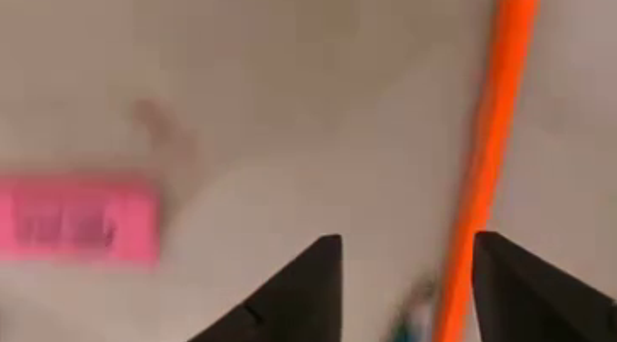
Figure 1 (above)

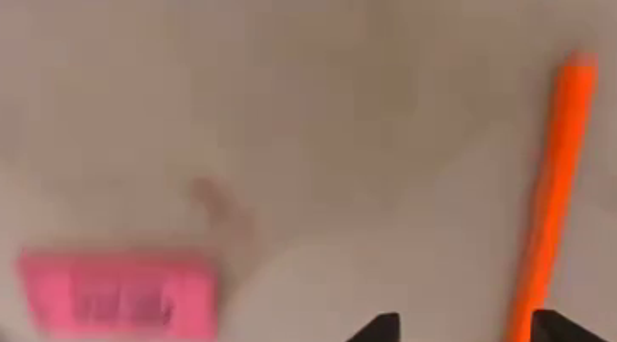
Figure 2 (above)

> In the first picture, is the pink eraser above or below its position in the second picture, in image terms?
above
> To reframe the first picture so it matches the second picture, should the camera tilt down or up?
up
